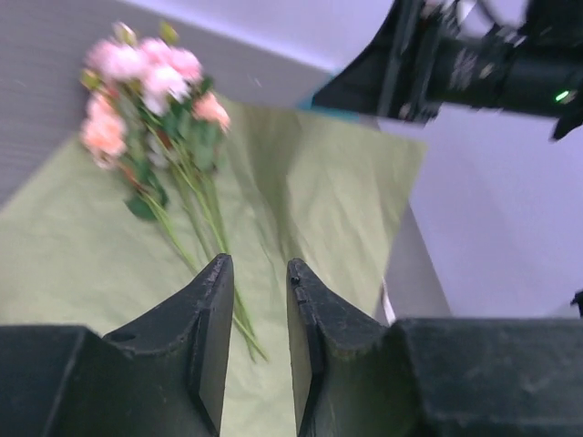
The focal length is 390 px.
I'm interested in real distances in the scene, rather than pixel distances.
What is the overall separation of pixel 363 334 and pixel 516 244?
0.889m

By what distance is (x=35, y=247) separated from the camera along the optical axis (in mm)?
426

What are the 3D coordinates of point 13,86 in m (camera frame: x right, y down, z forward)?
(-0.362, -0.173, 0.484)

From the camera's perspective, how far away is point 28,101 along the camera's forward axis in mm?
489

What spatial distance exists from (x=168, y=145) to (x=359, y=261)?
1.099 feet

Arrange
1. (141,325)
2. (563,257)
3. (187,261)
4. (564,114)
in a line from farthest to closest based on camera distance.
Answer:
(563,257), (187,261), (564,114), (141,325)

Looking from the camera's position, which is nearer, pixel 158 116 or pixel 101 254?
pixel 101 254

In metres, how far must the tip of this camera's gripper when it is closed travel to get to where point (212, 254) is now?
0.436

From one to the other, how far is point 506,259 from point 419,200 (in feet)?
0.778

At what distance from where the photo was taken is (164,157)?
545mm

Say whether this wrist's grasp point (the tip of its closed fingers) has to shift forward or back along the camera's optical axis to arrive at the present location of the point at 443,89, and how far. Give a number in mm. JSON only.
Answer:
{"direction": "forward", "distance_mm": 187}

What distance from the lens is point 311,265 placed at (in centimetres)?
60.8

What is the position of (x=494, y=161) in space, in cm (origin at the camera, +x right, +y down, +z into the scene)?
(43.5, -12.3, 87.8)

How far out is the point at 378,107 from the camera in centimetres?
34.2

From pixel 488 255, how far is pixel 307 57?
621 millimetres

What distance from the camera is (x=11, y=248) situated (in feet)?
1.346

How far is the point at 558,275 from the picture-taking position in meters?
0.792

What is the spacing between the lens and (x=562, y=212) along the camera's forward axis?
78.9cm

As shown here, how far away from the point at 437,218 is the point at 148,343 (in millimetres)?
972

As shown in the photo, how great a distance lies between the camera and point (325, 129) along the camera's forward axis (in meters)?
0.592

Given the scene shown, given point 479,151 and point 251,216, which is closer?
point 251,216

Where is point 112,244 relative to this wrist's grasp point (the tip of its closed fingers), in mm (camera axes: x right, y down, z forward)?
(-215, 14, 336)

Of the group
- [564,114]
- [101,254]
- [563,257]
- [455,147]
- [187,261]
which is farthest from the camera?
[455,147]

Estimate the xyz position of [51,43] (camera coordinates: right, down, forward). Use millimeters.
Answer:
(-349, -255, 545)

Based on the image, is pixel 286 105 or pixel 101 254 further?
pixel 286 105

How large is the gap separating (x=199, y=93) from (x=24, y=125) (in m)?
0.245

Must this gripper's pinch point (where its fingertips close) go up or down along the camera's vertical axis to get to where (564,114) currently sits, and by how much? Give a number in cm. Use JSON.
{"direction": "up", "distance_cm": 9.6}
